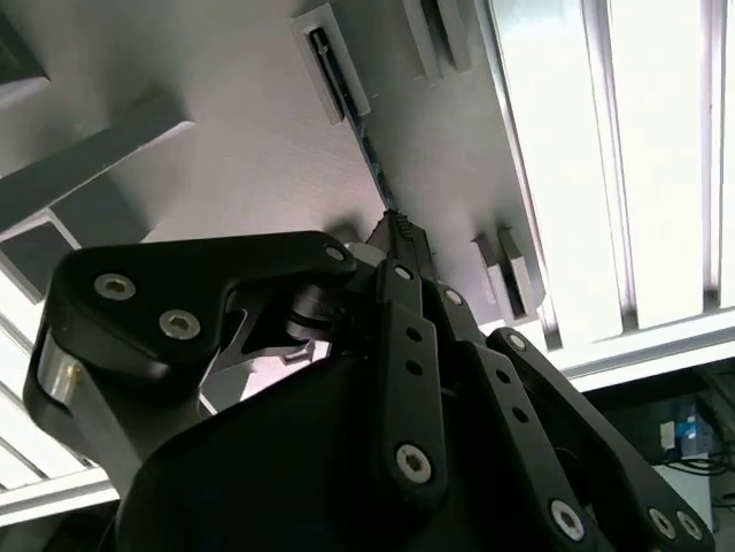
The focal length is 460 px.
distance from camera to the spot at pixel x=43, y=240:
19 centimetres.
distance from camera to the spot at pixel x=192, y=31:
16 centimetres.
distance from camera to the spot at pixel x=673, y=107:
18 centimetres.
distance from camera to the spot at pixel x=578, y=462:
10 centimetres.
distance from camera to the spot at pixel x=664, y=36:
16 centimetres.
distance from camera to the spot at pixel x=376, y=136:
18 centimetres.
